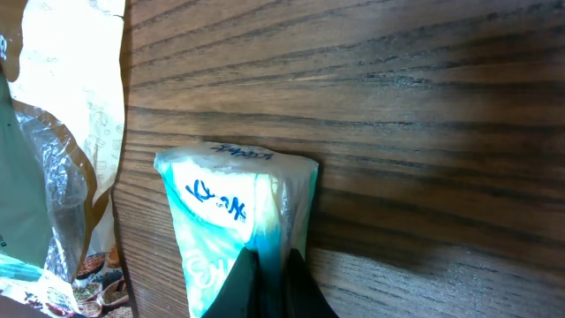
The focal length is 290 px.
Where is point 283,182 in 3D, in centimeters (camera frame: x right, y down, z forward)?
(0.1, 0.7, 8.1)

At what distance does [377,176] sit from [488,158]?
2.7 centimetres

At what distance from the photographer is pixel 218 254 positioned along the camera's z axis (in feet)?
0.324

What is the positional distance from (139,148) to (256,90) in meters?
0.075

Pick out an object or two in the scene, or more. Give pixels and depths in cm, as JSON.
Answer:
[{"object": "teal packet", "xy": [221, 212], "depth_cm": 9.1}]

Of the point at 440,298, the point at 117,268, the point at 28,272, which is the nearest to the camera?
the point at 440,298

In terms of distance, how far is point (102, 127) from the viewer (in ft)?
0.434

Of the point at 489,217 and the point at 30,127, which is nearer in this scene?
the point at 489,217

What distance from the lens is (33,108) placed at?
0.128 metres

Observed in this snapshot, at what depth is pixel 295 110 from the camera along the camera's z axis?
91 mm

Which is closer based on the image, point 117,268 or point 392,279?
point 392,279

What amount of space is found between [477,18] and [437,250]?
61 millimetres

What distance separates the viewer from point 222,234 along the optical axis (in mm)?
94

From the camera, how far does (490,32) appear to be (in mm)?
63

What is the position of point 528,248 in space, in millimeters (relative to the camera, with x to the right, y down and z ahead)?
(62, 23, 71)

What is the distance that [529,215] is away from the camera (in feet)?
0.226

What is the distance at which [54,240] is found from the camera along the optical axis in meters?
0.138

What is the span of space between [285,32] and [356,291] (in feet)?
0.292
